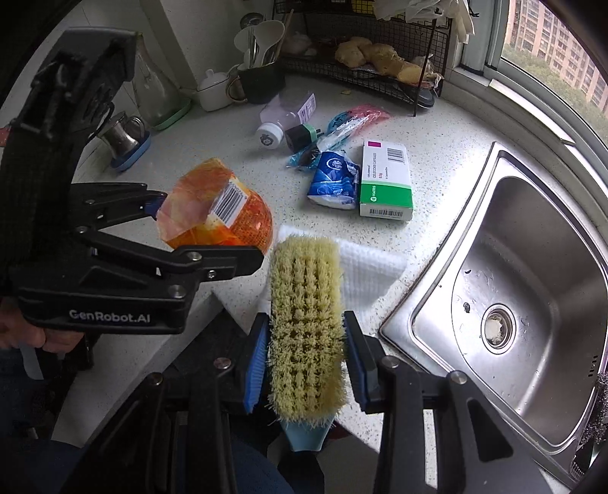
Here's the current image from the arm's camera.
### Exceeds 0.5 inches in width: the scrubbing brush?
Yep.

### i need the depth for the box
About 9 inches.

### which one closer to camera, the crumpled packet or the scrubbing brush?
The scrubbing brush.

